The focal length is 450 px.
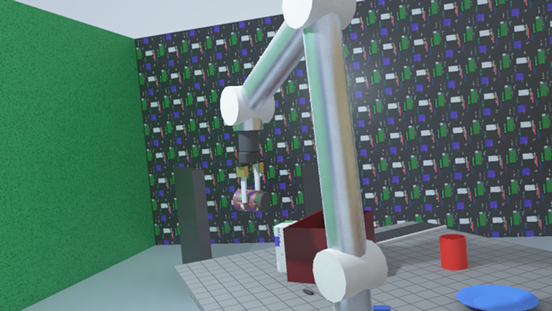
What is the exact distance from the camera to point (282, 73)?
111.2 centimetres

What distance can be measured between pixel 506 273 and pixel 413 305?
366mm

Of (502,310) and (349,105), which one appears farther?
(502,310)

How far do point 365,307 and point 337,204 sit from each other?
0.224 meters

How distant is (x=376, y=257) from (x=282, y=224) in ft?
2.005

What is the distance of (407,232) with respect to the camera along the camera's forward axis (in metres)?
1.859

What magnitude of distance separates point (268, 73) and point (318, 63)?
208 mm

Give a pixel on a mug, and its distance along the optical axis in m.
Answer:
(453, 252), 1.381 m

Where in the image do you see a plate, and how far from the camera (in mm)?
[497, 298], 1133 mm

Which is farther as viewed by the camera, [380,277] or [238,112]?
[238,112]

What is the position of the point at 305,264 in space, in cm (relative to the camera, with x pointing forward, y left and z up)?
(138.4, -9.0, -33.3)

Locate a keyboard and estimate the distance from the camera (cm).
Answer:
(406,232), 184.5 cm

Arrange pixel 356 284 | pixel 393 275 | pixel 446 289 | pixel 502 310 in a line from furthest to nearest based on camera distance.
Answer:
pixel 393 275 > pixel 446 289 > pixel 502 310 > pixel 356 284

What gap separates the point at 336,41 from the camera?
37.19 inches

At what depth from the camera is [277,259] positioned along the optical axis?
152.3cm

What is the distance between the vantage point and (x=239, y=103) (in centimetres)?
122.1

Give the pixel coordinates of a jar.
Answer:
[253,200]

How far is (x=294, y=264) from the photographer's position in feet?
4.597

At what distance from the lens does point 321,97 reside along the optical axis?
3.097 ft

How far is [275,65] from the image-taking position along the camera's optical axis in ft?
3.586

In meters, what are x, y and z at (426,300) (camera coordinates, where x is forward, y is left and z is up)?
(1.172, -0.391, -0.375)
